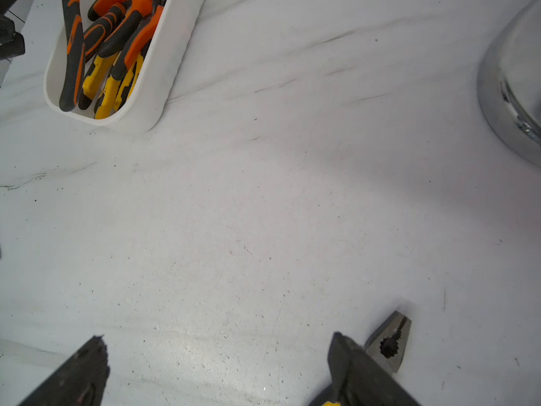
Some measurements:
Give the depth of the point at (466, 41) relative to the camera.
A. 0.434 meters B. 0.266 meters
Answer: B
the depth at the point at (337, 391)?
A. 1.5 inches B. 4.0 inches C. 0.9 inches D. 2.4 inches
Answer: B
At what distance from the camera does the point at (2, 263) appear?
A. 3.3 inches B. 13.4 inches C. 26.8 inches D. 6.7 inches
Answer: B
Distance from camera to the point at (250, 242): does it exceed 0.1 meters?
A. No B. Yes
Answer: B
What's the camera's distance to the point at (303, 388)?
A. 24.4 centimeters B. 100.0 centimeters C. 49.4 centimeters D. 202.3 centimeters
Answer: A
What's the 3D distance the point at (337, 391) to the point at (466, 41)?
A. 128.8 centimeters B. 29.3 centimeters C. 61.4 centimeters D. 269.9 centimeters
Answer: B
